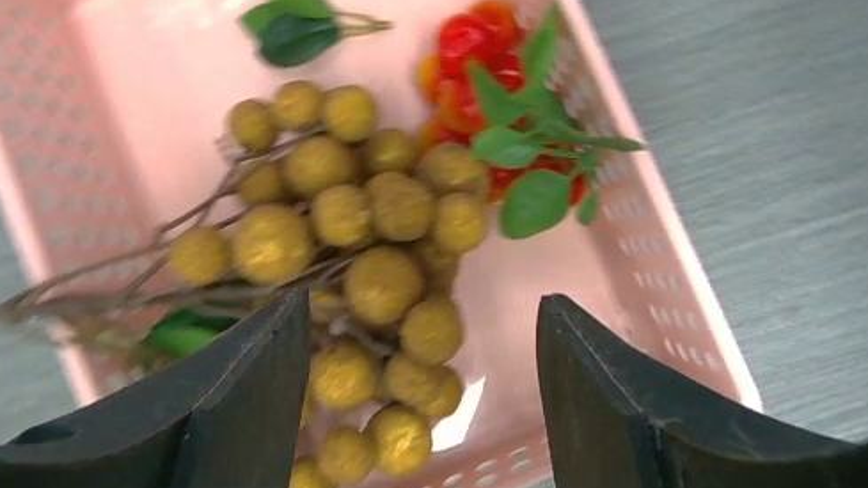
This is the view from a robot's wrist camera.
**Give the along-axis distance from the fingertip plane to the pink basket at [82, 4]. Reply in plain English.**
207 mm forward.

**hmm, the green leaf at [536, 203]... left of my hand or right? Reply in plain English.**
right

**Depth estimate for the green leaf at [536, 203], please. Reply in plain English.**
I'd say 259 mm.

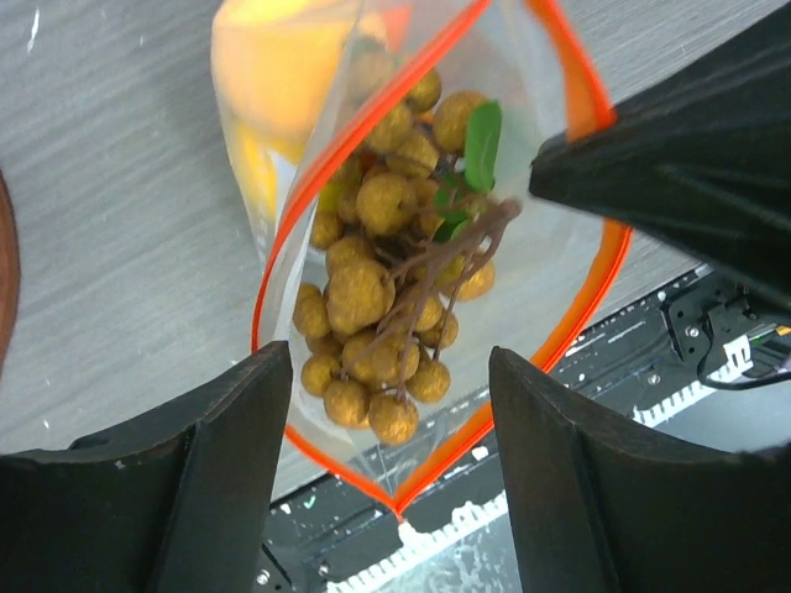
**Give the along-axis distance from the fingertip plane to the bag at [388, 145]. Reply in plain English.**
100 mm forward.

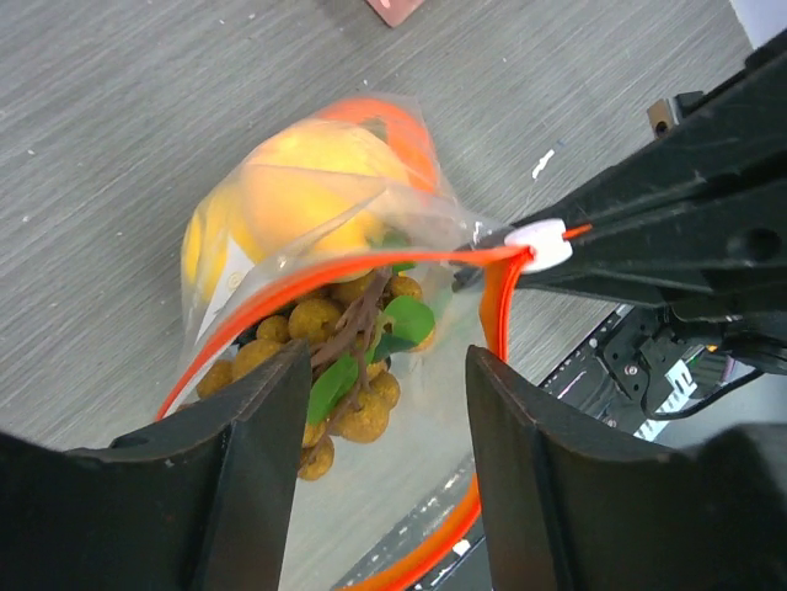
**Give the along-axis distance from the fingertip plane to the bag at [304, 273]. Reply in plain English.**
6 mm forward.

